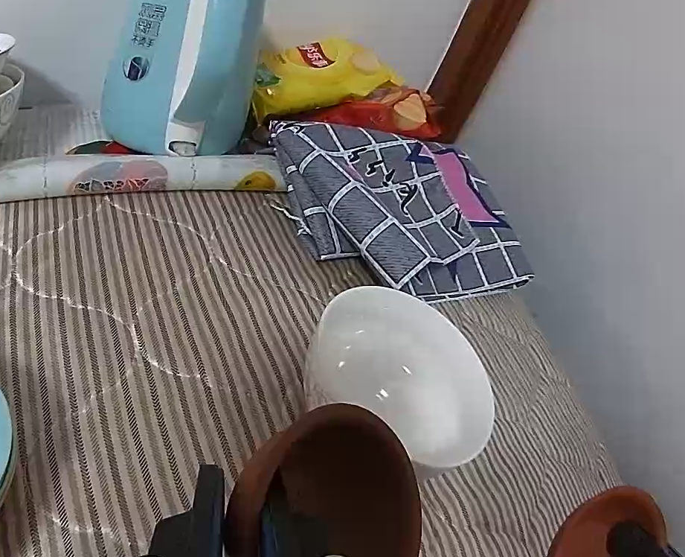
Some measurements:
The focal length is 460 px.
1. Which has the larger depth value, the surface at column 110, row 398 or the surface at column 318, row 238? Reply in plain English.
the surface at column 318, row 238
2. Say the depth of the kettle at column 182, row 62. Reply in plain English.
Somewhere near 33.5 cm.
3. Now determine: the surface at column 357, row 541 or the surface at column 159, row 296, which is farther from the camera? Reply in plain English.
The surface at column 159, row 296 is the more distant one.
